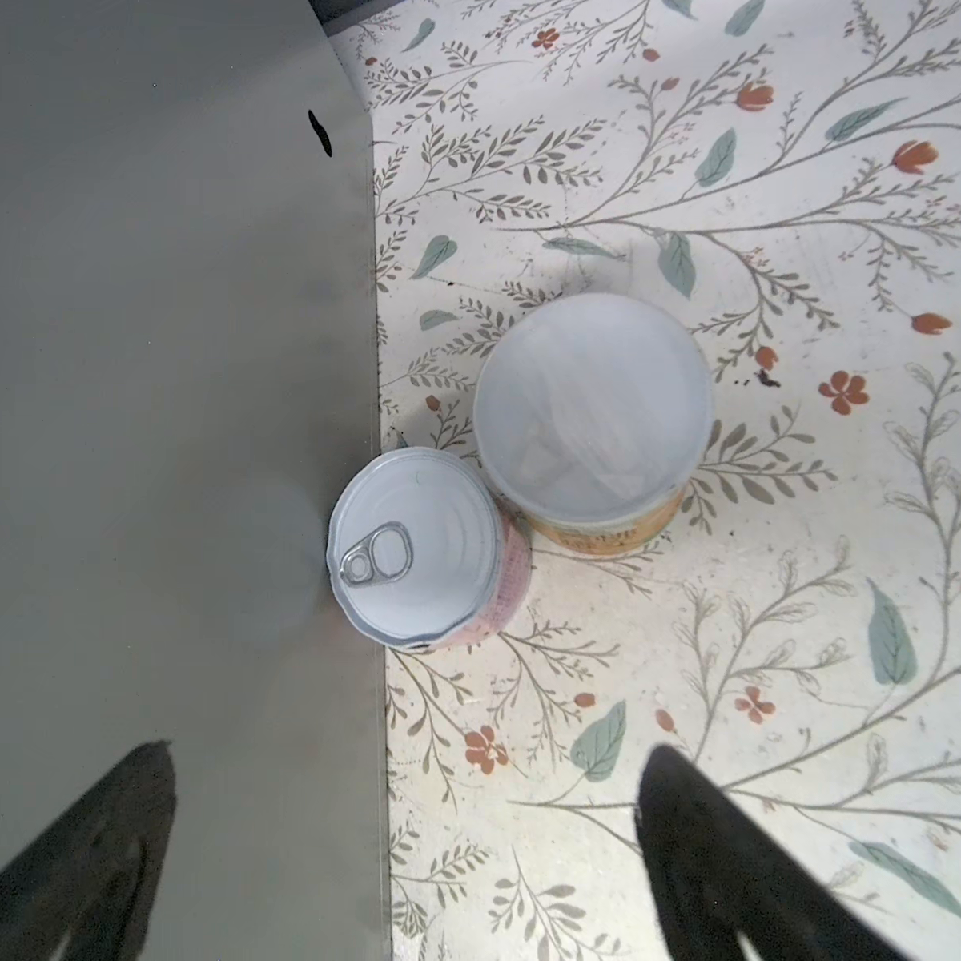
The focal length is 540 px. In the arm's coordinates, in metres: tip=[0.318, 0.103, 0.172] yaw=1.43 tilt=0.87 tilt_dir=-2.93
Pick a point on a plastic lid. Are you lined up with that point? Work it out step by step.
Plastic lid: at (590, 415)
Going straight down, the gripper lands at: (541, 711)
Offset right in the image: about 0.037 m
Offset up in the image: about 0.089 m
Image right, in the arm's axes = (cos(yaw), sin(yaw)) = (cos(1.43), sin(1.43)) = (0.140, 0.990)
Image up, in the arm's axes = (-sin(yaw), cos(yaw)) = (-0.990, 0.140)
Move = offset right * image right + offset up * image up = 0.037 * (0.140, 0.990) + 0.089 * (-0.990, 0.140) = (-0.083, 0.049) m
Target = tip + move = (0.318, 0.103) + (-0.083, 0.049) = (0.235, 0.152) m
Distance to move = sqrt((-0.083)^2 + 0.049^2) = 0.096 m
Lined up (within 0.02 m)? 0.096 >= 0.02, so no
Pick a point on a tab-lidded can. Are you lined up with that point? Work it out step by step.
Tab-lidded can: at (425, 548)
Going straight down, the gripper lands at: (541, 711)
Offset right in the image: about -0.029 m
Offset up in the image: about 0.058 m
Image right, in the arm's axes = (cos(yaw), sin(yaw)) = (cos(1.43), sin(1.43)) = (0.140, 0.990)
Image up, in the arm's axes = (-sin(yaw), cos(yaw)) = (-0.990, 0.140)
Move = offset right * image right + offset up * image up = -0.029 * (0.140, 0.990) + 0.058 * (-0.990, 0.140) = (-0.061, -0.021) m
Target = tip + move = (0.318, 0.103) + (-0.061, -0.021) = (0.257, 0.082) m
Distance to move = sqrt((-0.061)^2 + (-0.021)^2) = 0.065 m
Lined up (within 0.02 m)? 0.065 >= 0.02, so no
